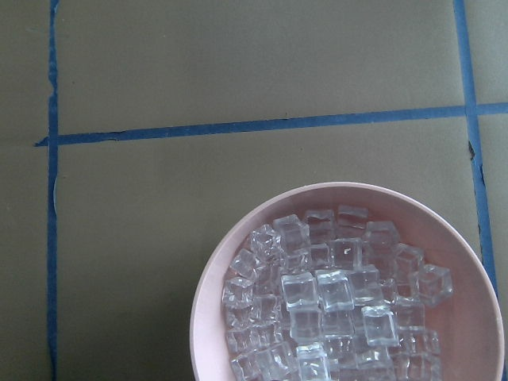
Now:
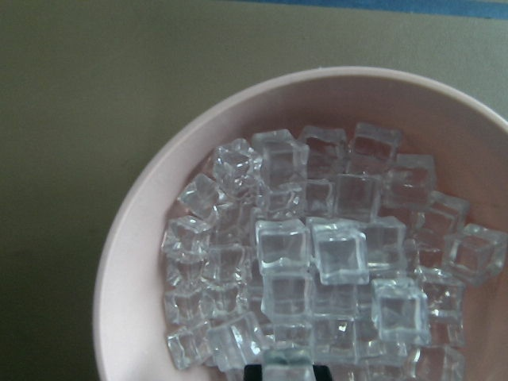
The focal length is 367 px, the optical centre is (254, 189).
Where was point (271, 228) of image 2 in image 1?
[291, 280]
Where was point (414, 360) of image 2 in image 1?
[406, 367]
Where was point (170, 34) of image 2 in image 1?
[213, 157]
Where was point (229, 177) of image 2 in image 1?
[261, 249]
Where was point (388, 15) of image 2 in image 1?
[356, 126]
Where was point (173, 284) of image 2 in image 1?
[231, 325]
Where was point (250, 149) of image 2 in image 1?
[272, 230]
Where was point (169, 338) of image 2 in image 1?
[232, 362]
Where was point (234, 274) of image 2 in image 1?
[271, 315]
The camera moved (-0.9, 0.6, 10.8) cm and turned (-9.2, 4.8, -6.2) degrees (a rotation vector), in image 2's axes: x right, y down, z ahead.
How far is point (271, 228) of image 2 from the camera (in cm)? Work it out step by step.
Match in image 1: (291, 280)
Lens distortion: small
Corrected for the turn = (291, 280) rotated by (9.2, -4.8, 6.2) degrees = (253, 221)
Shift in x = 253 - 271 = -18 px
Pixels from centre = 253 - 254 = -1 px
Depth = (focal length * move right - pixels from centre * move ahead) / shift = (367 * (-0.9) - (-1) * 10.8) / (-18) = (-330.3 - (-10.8)) / (-18) = -319.5 / (-18) = 17.8 cm
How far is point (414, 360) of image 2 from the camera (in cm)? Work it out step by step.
Match in image 1: (406, 367)
Lens distortion: small
Corrected for the turn = (406, 367) rotated by (9.2, -4.8, 6.2) degrees = (348, 307)
Shift in x = 348 - 414 = -66 px
Pixels from centre = 348 - 254 = 94 px
Depth = (focal length * move right - pixels from centre * move ahead) / shift = (367 * (-0.9) - 94 * 10.8) / (-66) = (-330.3 - 1015.2) / (-66) = -1345.5 / (-66) = 20.4 cm
